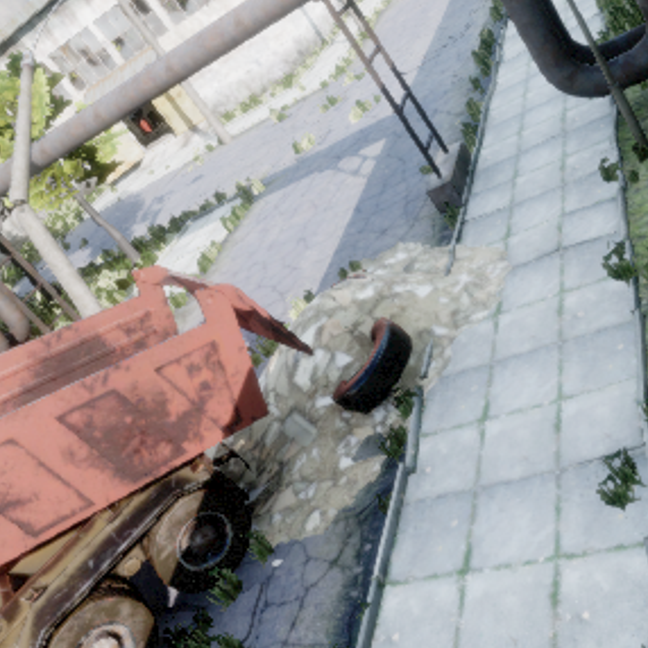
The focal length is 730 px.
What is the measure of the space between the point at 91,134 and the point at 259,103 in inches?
866

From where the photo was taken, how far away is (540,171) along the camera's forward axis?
13.0 meters

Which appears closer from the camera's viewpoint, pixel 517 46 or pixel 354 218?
pixel 354 218

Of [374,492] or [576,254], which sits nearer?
[374,492]

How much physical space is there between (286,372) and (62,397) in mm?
3984

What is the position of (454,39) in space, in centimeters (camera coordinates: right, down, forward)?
(453, -990, 2356)

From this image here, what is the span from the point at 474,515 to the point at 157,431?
3.79m

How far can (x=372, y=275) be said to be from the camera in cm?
1293

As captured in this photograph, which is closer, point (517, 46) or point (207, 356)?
point (207, 356)

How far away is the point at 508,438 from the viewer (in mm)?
8740

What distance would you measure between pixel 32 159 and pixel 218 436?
1001cm

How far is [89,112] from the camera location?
15.1 meters

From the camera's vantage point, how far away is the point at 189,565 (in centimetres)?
976

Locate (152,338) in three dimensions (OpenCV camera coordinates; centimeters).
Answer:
(-267, 12, 1195)

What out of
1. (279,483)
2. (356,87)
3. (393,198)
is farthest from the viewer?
(356,87)

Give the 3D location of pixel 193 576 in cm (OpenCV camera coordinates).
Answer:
(-156, 300, 982)

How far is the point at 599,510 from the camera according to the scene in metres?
7.31

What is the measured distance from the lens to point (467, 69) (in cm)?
2022

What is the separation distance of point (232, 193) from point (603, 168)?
53.6 ft

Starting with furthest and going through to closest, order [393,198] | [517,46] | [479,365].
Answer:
[517,46]
[393,198]
[479,365]

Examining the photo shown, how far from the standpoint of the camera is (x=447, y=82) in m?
20.4

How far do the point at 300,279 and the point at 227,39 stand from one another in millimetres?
5392

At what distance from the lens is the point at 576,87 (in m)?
11.7
